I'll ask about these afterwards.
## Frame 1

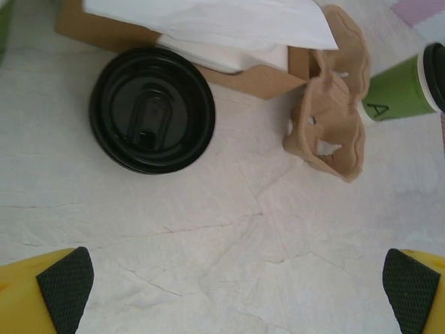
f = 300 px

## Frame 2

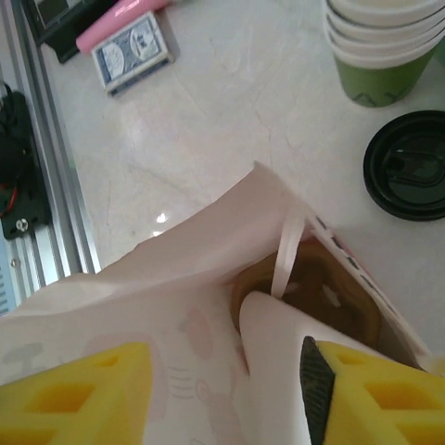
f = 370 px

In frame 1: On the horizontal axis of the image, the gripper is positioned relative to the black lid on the right.
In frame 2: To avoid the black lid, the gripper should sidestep left.
